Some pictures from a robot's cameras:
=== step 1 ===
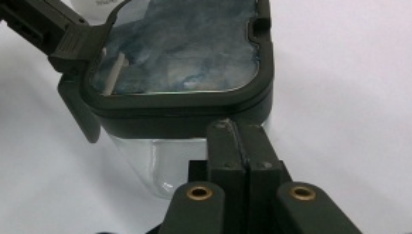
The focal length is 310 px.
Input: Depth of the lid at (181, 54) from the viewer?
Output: 105 mm
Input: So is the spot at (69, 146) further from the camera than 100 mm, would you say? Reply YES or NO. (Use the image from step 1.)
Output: YES
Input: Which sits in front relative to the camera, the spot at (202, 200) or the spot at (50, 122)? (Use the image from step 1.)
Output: The spot at (202, 200)
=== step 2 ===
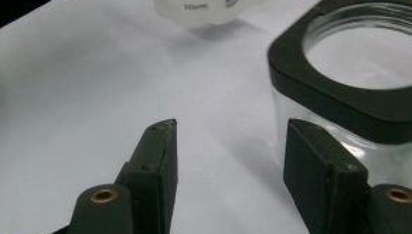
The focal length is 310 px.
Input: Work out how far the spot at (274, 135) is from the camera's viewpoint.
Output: 209 mm
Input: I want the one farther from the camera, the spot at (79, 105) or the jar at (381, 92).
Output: The spot at (79, 105)
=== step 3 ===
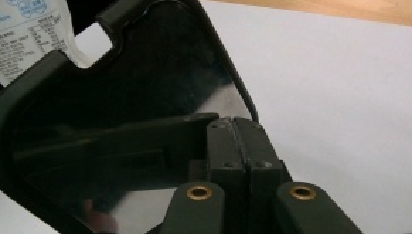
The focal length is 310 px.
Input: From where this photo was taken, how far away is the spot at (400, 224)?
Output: 169 mm
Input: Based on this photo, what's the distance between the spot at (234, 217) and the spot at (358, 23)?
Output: 292 mm
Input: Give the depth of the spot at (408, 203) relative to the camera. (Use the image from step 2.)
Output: 65 mm
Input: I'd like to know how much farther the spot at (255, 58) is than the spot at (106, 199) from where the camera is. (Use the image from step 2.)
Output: 192 mm
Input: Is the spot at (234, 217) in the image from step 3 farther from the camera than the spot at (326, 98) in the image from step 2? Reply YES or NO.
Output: NO
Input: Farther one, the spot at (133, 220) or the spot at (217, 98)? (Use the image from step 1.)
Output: The spot at (133, 220)
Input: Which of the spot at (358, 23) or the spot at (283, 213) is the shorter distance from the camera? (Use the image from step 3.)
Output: The spot at (283, 213)
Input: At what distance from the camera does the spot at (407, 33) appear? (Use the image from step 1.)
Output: 229 mm
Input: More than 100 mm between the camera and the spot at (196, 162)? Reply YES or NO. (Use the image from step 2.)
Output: YES
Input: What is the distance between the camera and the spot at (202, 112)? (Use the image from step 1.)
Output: 95 mm
